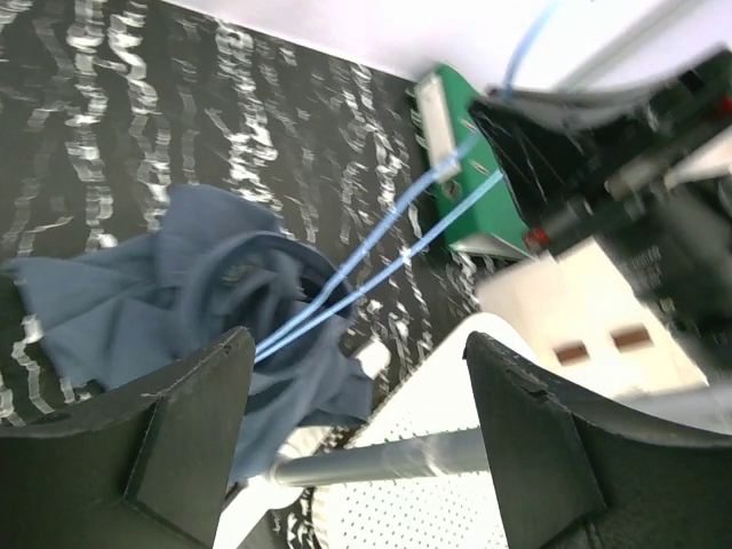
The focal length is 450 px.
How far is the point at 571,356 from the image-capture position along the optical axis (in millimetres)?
568

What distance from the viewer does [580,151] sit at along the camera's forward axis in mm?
205

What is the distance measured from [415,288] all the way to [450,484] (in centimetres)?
25.3

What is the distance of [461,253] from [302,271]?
0.321m

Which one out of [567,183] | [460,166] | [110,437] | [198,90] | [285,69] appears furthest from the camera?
[460,166]

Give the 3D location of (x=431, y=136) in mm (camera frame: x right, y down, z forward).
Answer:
(106, -235, 737)

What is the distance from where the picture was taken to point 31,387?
1.152 feet

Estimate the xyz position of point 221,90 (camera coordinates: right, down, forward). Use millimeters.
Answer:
(-184, -237, 558)

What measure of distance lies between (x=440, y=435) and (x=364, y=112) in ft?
1.912

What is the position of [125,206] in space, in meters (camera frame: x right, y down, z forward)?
(-0.242, -0.072, 0.442)

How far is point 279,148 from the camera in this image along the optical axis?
578mm

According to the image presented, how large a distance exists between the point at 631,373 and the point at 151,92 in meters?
0.641

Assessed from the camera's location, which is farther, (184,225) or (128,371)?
(184,225)

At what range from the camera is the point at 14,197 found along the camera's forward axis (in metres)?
0.391

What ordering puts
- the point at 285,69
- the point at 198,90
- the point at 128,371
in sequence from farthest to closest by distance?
the point at 285,69, the point at 198,90, the point at 128,371

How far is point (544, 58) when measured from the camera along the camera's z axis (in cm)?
84.2

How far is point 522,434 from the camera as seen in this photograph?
0.341 feet

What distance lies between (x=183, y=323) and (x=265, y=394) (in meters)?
0.088

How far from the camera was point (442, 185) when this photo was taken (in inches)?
27.81

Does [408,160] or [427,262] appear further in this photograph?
[408,160]

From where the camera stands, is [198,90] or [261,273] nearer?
[261,273]

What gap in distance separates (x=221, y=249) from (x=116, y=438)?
1.027ft

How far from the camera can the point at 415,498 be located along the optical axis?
0.500 metres
